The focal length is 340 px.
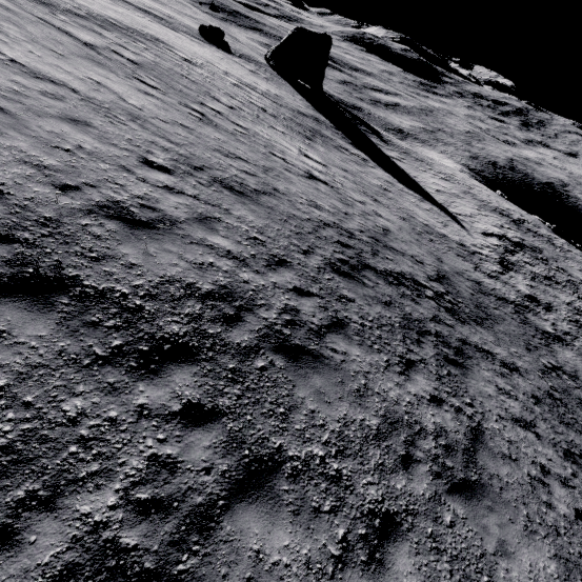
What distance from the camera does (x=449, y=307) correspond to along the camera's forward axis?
13.1 meters

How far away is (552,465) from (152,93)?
17655mm

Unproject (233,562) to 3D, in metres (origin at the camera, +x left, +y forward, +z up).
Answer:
(0.66, 3.98, -3.09)

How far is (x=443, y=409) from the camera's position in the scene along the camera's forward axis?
8058mm

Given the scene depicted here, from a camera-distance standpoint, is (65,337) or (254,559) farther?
(65,337)

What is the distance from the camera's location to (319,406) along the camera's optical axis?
614 centimetres

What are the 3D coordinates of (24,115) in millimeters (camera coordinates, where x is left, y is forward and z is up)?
(6023, 7481, 3992)

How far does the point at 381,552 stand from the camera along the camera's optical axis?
496cm

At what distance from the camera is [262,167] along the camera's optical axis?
1300cm

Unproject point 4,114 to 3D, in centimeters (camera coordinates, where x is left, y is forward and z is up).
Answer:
(618, 714, 383)

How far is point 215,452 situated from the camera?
15.4 ft

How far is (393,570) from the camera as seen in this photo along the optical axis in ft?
16.0

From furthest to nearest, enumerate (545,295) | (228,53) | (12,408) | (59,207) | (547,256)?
1. (228,53)
2. (547,256)
3. (545,295)
4. (59,207)
5. (12,408)

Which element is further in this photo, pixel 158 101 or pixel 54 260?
pixel 158 101

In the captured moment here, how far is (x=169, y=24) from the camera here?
102 ft

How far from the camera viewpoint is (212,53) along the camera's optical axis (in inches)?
1139

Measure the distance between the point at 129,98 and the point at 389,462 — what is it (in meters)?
13.1

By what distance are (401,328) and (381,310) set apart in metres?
0.75

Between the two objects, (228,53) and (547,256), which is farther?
(228,53)

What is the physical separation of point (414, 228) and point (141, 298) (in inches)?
653

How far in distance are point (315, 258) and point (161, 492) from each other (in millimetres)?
7105

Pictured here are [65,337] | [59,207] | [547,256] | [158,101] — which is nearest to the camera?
[65,337]

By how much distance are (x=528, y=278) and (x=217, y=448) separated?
84.9 ft
